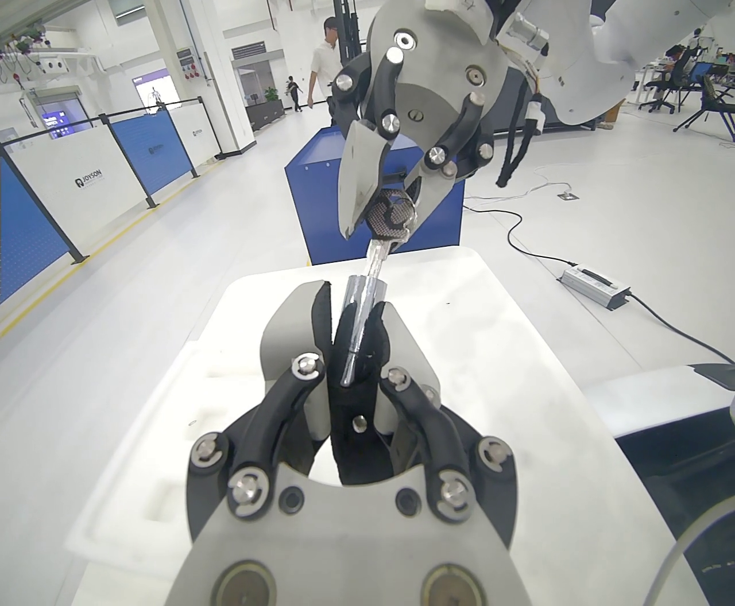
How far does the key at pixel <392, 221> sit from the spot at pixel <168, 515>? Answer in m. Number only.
0.364
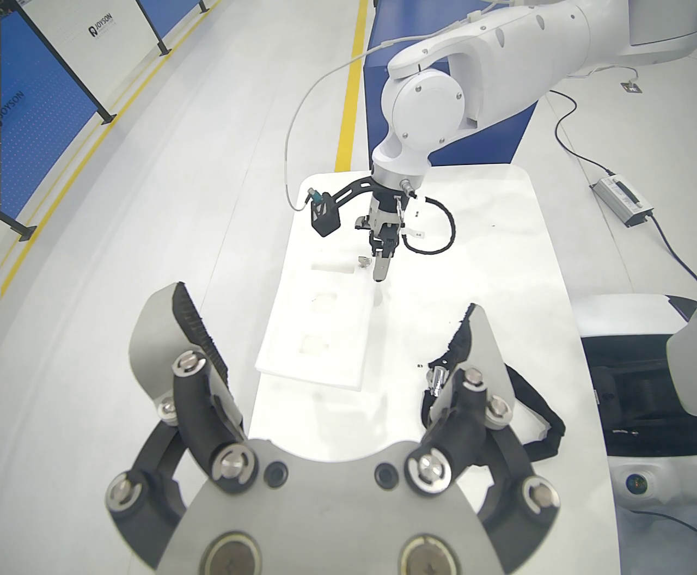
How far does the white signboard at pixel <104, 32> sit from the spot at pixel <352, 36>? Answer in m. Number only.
2.567
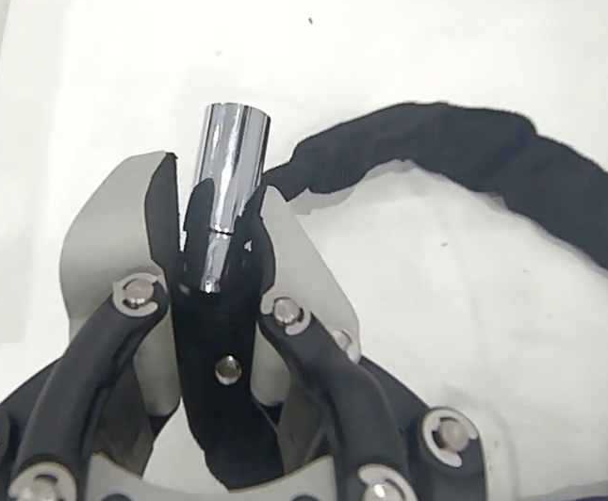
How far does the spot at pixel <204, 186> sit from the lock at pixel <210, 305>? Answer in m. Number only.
0.031
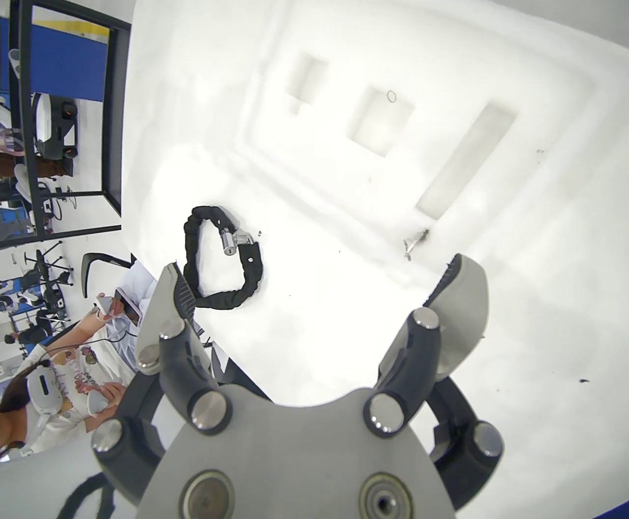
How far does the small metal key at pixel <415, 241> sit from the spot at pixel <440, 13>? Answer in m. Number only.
0.187
